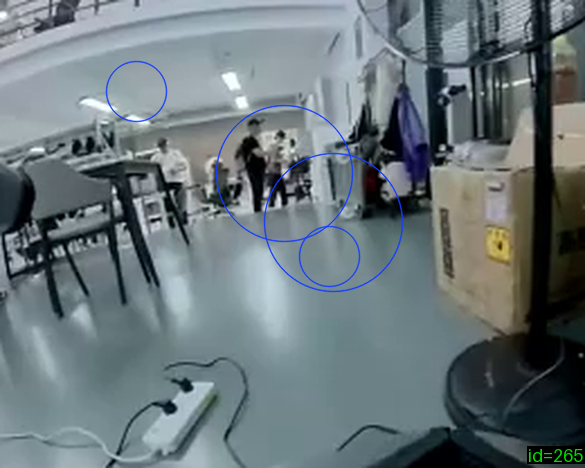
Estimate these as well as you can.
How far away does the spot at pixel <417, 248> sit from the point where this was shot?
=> 1.85 meters
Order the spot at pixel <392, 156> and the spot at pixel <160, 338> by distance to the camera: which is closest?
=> The spot at pixel <160, 338>
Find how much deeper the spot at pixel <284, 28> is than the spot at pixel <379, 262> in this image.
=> 2.74 meters
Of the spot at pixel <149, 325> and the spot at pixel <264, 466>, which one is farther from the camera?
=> The spot at pixel <149, 325>
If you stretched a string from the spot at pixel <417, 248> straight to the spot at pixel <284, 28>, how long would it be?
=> 3.96 meters
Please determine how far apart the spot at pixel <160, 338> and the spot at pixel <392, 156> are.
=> 2.30 meters
